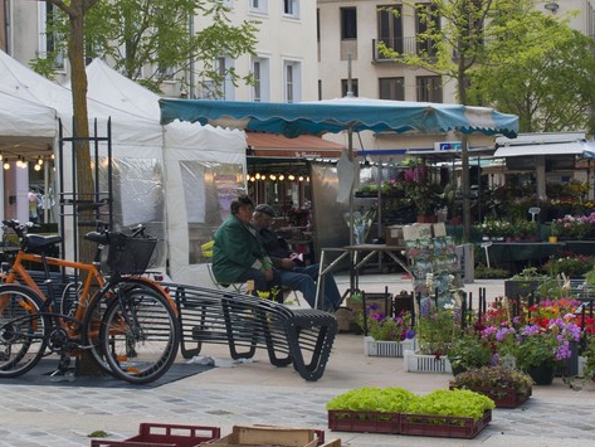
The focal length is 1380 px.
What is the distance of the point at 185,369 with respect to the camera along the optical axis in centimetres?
1160

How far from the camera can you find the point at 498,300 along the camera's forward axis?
12.5m

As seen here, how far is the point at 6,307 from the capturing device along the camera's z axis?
451 inches

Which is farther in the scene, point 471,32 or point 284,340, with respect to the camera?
point 471,32

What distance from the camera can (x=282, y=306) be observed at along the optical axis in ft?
37.0

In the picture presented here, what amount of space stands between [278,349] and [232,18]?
28.4 metres

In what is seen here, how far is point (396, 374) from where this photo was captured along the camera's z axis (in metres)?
11.3

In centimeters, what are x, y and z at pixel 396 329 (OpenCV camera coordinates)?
(89, 95, 1250)

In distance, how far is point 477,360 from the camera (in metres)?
10.5

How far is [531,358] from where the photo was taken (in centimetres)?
1056

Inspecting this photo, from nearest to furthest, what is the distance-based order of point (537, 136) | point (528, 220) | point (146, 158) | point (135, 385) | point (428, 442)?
point (428, 442) < point (135, 385) < point (146, 158) < point (528, 220) < point (537, 136)

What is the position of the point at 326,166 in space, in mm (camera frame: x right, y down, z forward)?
(518, -1016, 24677)

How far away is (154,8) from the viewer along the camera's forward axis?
28.0 metres

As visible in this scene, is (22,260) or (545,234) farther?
(545,234)

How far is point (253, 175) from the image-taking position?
26774mm

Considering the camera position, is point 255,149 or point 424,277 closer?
point 424,277

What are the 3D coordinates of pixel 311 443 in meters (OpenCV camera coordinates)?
(0.07, 1.08, 6.81)

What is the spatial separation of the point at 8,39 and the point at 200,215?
1260 cm

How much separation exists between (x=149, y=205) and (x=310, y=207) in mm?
8208

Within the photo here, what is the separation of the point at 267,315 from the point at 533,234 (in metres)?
10.6

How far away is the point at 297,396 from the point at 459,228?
40.3ft

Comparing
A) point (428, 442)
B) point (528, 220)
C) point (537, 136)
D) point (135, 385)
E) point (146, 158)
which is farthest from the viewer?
point (537, 136)

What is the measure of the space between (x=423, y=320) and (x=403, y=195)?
44.5 feet
